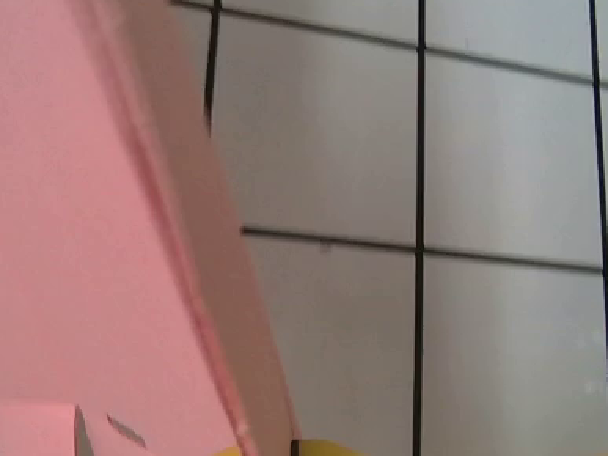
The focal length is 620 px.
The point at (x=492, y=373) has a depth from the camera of 28 centimeters.
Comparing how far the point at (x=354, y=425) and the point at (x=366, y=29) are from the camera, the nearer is the point at (x=354, y=425).
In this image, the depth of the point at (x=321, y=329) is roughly 26 centimeters.
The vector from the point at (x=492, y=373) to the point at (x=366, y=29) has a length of 17 centimeters.
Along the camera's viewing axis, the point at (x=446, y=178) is 29 centimeters out.
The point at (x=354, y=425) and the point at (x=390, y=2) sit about 20 centimeters from each other.
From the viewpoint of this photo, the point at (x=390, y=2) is 31 centimeters away.
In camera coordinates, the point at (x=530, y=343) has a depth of 29 centimeters.
